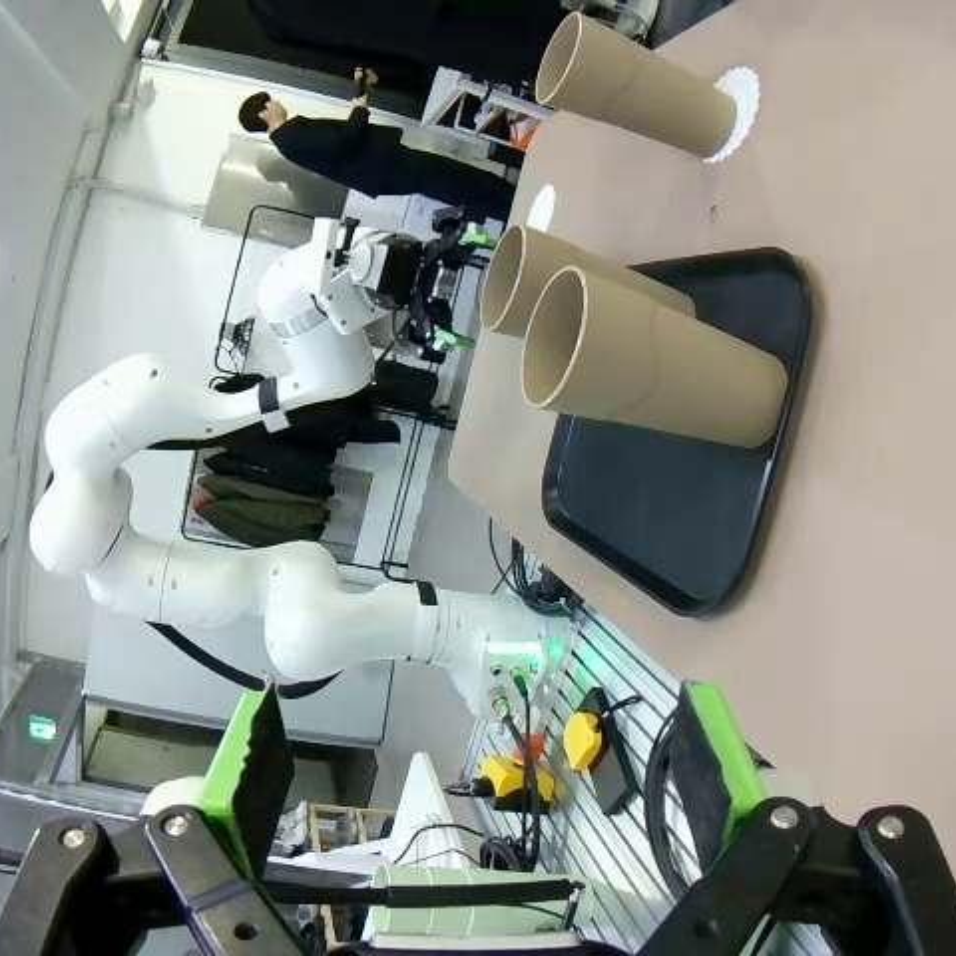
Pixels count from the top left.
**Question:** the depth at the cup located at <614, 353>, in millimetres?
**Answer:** 382

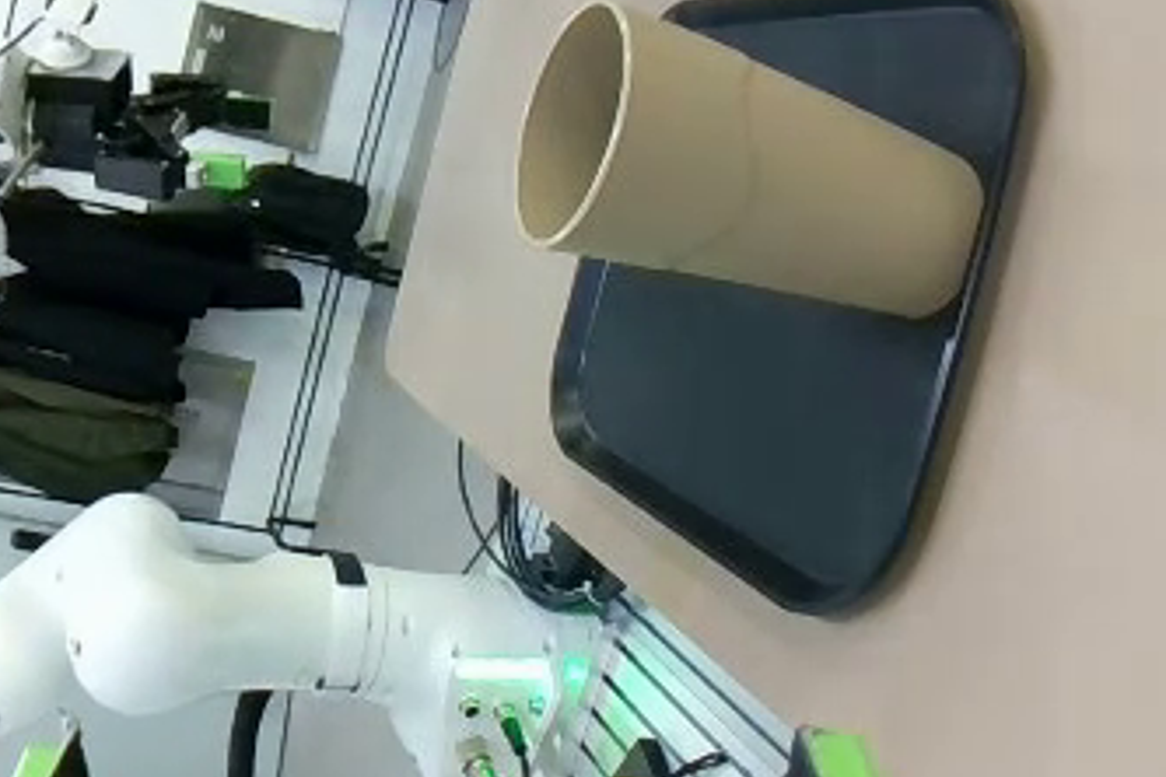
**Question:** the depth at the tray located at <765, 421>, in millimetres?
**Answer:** 553

